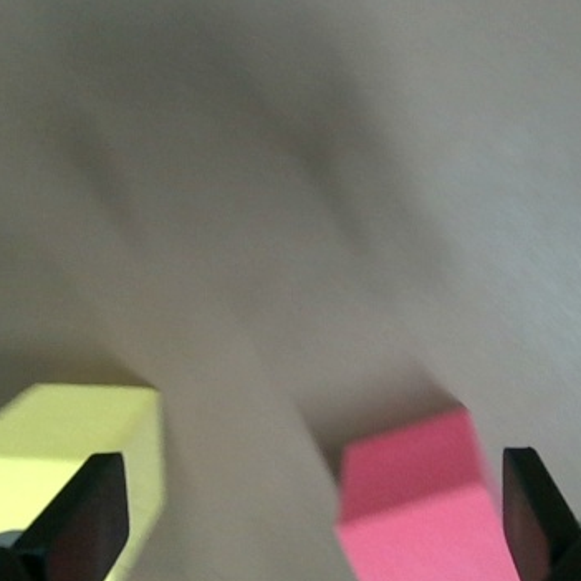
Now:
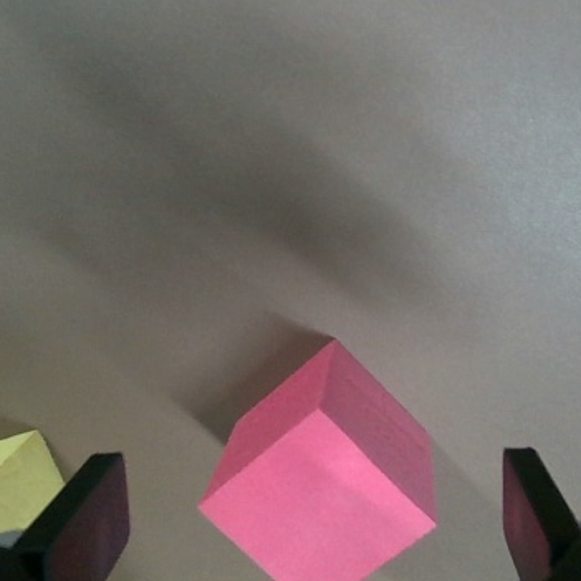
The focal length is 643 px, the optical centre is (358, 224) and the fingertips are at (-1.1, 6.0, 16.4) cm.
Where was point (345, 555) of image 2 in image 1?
out of view
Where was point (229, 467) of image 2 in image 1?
[368, 500]
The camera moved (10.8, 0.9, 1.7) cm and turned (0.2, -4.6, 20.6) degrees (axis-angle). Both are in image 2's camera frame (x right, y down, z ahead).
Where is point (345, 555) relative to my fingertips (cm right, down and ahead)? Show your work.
Match in image 1: out of view, so can't triangulate
Depth ≈ 22.1 cm
Right of the camera = (x - centre x) × depth / focal length = (345 - 358) × 22.1 / 643 = -0.4 cm
Down from the camera = (y - centre y) × depth / focal length = (555 - 224) × 22.1 / 643 = 11.4 cm
From the fingertips = (right, down, depth) - fingertips = (-0.4, 11.4, 22.1) - (-1.1, 6.0, 16.4) = (0.7, 5.4, 5.7) cm
Would the fingertips close on that exact spot? no
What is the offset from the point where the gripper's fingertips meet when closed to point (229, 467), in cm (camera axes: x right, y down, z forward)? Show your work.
Match in image 1: (368, 500)
Lens distortion: small
Corrected for the turn = (368, 500) rotated by (-0.2, 4.6, -20.6) degrees = (517, 475)
Shift in x = 517 - 229 = 288 px
Pixels from centre = 517 - 358 = 159 px
Depth = (focal length × move right - pixels from centre × move ahead) / shift = (643 × 10.8 - 159 × 1.7) / 288 = (6944.4 - 270.3) / 288 = 6674.1 / 288 = 23.2 cm
Right of the camera = (x - centre x) × depth / focal length = (229 - 358) × 23.2 / 643 = -4.7 cm
Down from the camera = (y - centre y) × depth / focal length = (467 - 224) × 23.2 / 643 = 8.8 cm
From the fingertips = (right, down, depth) - fingertips = (-4.7, 8.8, 23.2) - (-1.1, 6.0, 16.4) = (-3.6, 2.8, 6.8) cm
Would the fingertips close on that exact spot? no
